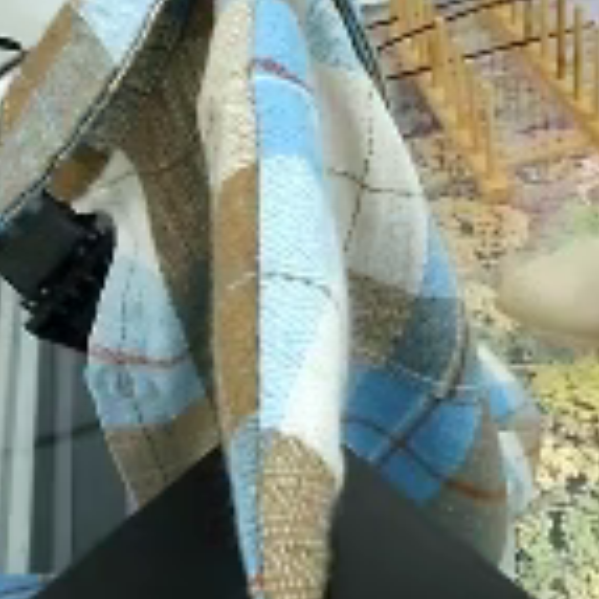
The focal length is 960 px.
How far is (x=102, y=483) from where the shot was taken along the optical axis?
61.2 centimetres

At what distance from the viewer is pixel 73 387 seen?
27.16 inches

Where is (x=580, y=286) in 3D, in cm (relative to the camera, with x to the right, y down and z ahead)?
(16.8, -0.7, 58.1)

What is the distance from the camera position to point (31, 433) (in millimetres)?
663

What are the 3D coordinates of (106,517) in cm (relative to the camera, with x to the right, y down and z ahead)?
(-12.0, 13.6, 59.2)

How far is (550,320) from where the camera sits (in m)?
0.60

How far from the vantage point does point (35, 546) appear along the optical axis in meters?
0.59

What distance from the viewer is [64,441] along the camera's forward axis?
650mm

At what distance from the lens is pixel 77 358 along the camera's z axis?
0.71 m

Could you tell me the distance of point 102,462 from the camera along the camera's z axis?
2.057ft

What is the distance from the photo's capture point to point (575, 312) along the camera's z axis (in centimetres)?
58.4

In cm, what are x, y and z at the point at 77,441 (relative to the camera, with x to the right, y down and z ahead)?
(-15.1, 9.7, 64.7)
